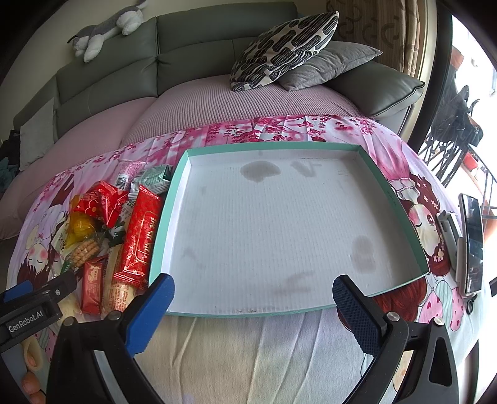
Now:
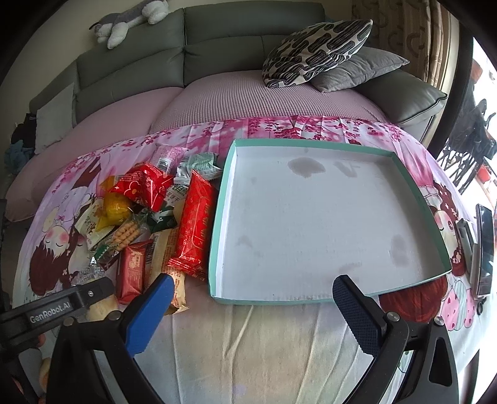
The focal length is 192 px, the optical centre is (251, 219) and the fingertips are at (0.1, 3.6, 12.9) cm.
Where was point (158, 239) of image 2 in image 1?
[111, 254]
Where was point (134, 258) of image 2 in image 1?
[92, 272]
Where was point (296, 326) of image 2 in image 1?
[239, 339]
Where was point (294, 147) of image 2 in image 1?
[248, 151]
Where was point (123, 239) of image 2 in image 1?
[81, 256]
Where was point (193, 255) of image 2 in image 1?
[137, 268]
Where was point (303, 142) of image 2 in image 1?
[258, 144]
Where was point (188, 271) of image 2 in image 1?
[134, 284]
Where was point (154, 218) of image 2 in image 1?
[111, 234]
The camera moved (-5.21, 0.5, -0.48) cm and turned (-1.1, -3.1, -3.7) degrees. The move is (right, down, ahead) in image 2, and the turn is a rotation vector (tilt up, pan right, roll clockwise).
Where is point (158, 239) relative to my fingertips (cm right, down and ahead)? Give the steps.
Match in image 1: (111, 254)
Lens distortion: too large to triangulate
Depth ≈ 18.2 cm
Right of the camera ≈ -9.8 cm
Down from the camera ≈ 2.1 cm
From the fingertips = (right, down, depth) − fingertips = (-9.8, 2.1, 18.2) − (0.1, 3.6, 12.9) = (-9.9, -1.5, 5.3) cm
If I closed now, would that point be between the fingertips? no
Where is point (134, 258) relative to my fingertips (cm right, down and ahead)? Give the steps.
Match in image 1: (92, 272)
Lens distortion: too large to triangulate
Depth ≈ 16.9 cm
Right of the camera ≈ -12.3 cm
Down from the camera ≈ 4.0 cm
From the fingertips = (right, down, depth) − fingertips = (-12.3, 4.0, 16.9) − (0.1, 3.6, 12.9) = (-12.4, 0.4, 4.0) cm
If I closed now, would that point be between the fingertips? no
